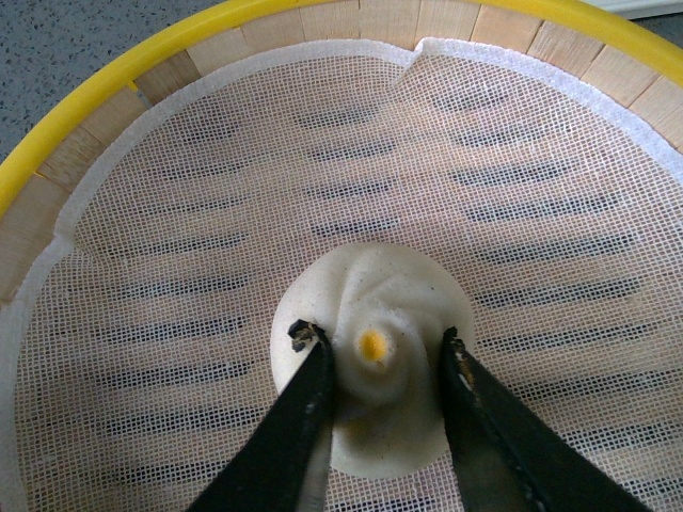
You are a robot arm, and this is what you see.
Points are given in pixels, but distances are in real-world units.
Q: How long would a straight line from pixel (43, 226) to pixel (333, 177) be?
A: 3.4 inches
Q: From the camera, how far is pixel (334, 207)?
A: 5.6 inches
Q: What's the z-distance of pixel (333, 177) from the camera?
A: 5.7 inches
